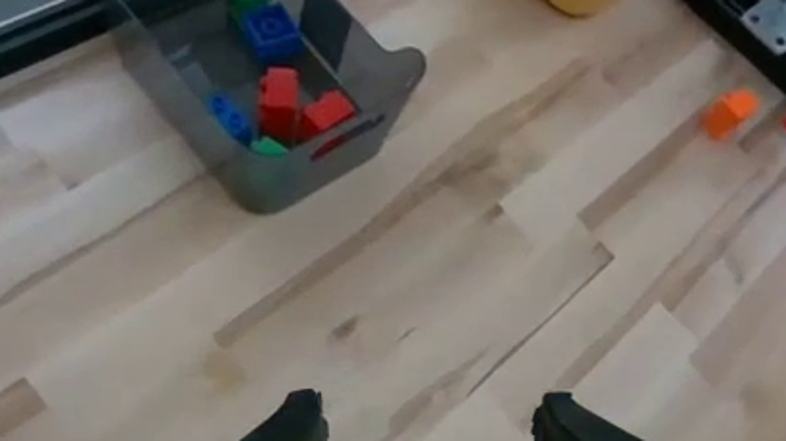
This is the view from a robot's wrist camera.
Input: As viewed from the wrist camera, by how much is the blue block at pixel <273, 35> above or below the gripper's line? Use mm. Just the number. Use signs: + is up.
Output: 87
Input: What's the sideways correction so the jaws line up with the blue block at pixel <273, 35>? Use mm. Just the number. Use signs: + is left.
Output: 84
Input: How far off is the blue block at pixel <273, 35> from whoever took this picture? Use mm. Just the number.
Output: 444
